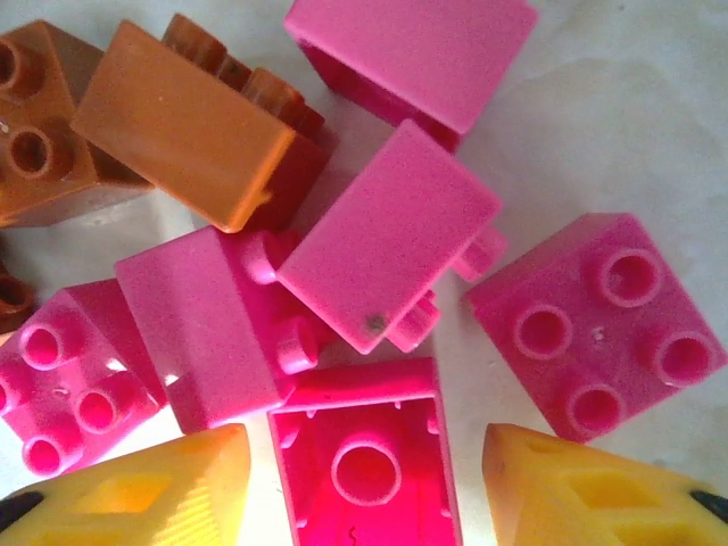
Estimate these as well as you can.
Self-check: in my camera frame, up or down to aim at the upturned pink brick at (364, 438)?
Up
